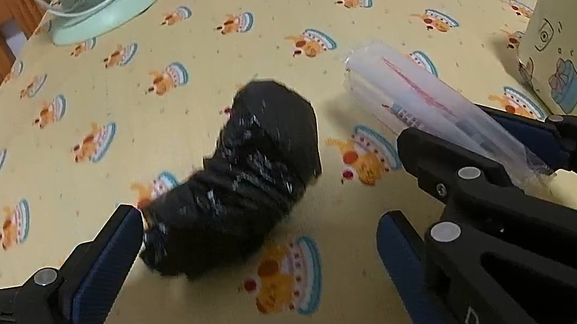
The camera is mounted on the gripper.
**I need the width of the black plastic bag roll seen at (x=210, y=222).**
Side to side, the width of the black plastic bag roll seen at (x=210, y=222) is about 4.3 centimetres.

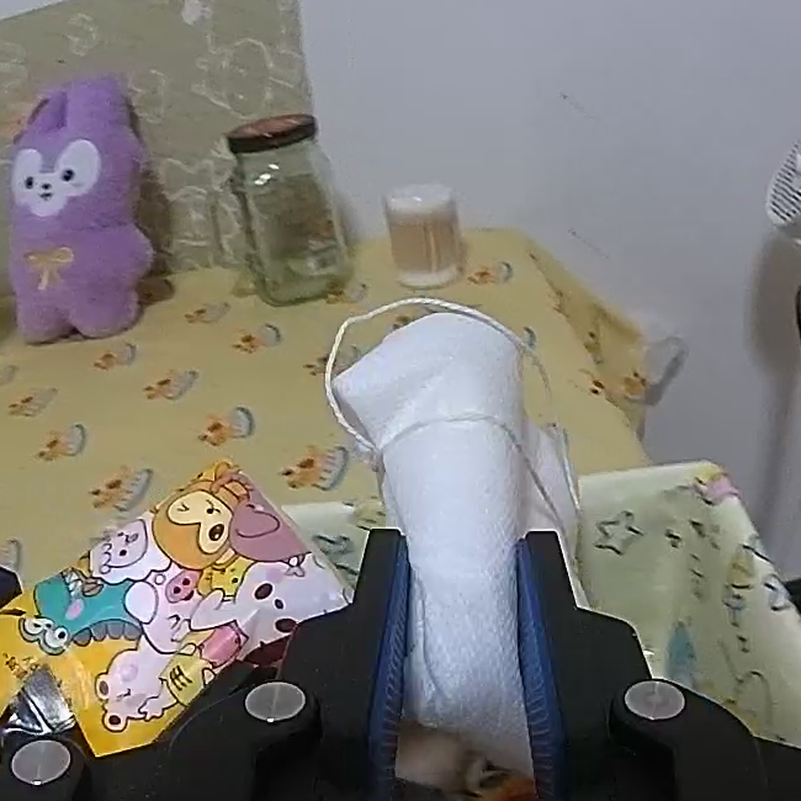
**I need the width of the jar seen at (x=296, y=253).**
Side to side, the width of the jar seen at (x=296, y=253) is about 7.3 centimetres.

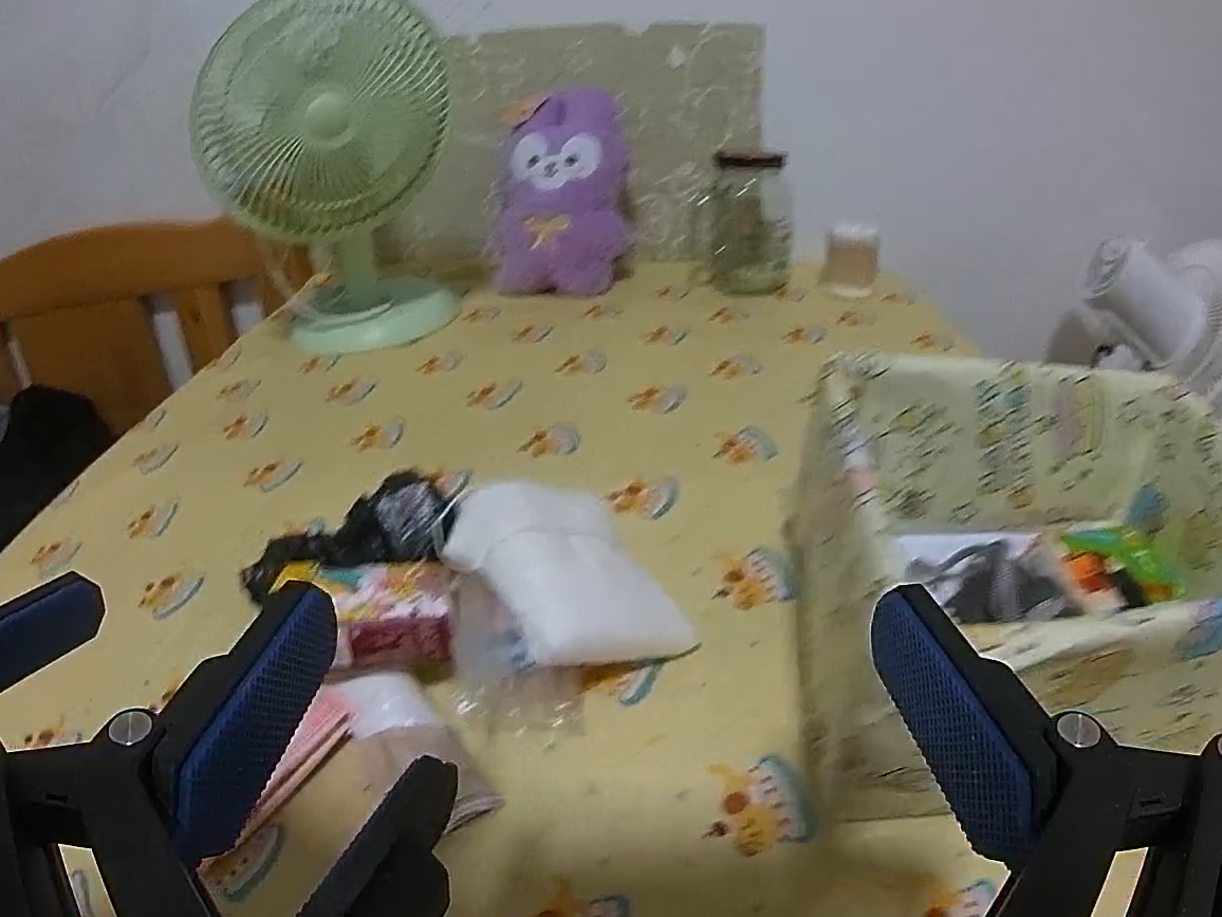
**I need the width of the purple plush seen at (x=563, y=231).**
Side to side, the width of the purple plush seen at (x=563, y=231) is about 11.8 centimetres.

